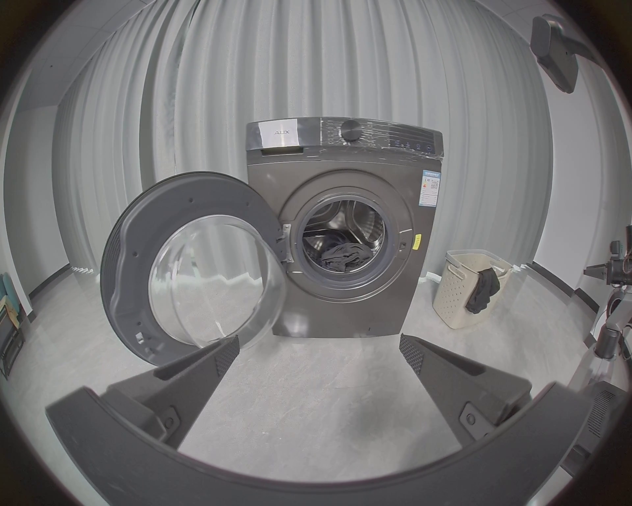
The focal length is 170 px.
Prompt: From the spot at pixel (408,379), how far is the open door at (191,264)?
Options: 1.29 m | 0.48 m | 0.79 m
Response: 0.79 m

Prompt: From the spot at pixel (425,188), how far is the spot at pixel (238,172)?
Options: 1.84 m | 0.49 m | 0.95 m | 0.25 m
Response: 0.95 m

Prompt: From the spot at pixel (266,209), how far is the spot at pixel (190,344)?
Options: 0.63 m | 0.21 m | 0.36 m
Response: 0.36 m

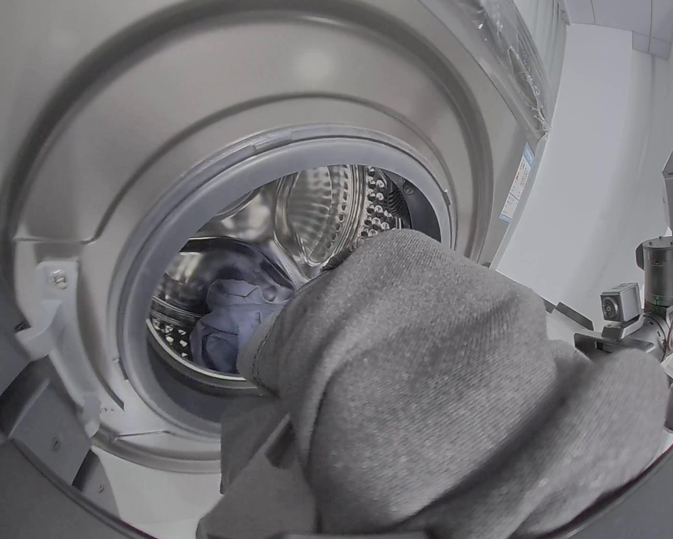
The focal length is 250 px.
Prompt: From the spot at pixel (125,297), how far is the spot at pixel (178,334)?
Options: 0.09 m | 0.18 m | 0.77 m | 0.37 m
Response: 0.37 m

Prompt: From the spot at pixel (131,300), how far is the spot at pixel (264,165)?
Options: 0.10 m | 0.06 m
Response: 0.10 m

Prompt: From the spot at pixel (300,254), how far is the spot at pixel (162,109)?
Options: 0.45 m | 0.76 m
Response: 0.45 m

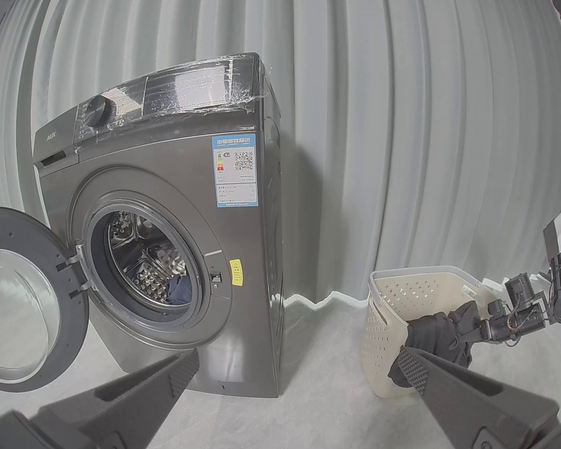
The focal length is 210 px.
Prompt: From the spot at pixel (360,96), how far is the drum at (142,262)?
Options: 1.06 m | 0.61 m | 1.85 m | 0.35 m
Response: 1.06 m

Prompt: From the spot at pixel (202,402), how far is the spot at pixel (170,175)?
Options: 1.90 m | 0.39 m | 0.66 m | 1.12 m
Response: 0.66 m

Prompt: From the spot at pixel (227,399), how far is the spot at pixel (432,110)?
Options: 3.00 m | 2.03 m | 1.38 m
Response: 1.38 m

